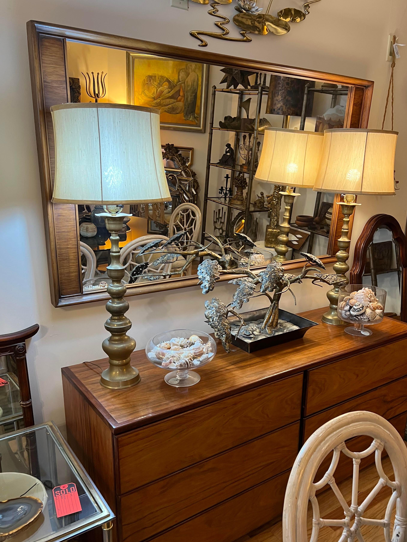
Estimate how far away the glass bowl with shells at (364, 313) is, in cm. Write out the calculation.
Edges: (361, 284), (361, 336)
Real size ~ 22.0 cm
Size in pixels = 336 - 284 = 52 px
Focal length ~ 450 px
Depth = focal length * real size / size in pixels = 450 * 22.0 / 52 = 190.4 cm
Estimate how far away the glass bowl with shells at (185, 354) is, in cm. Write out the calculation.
Edges: (145, 351), (216, 351)
Real size ~ 23.0 cm
Size in pixels = 216 - 145 = 71 px
Depth = focal length * real size / size in pixels = 450 * 23.0 / 71 = 145.8 cm
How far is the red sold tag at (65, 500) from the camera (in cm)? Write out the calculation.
Edges: (62, 484), (70, 514)
Real size ~ 8.0 cm
Size in pixels = sqrt((70 - 62)**2 + (514 - 484)**2) = 31 px
Depth = focal length * real size / size in pixels = 450 * 8.0 / 31 = 116.1 cm
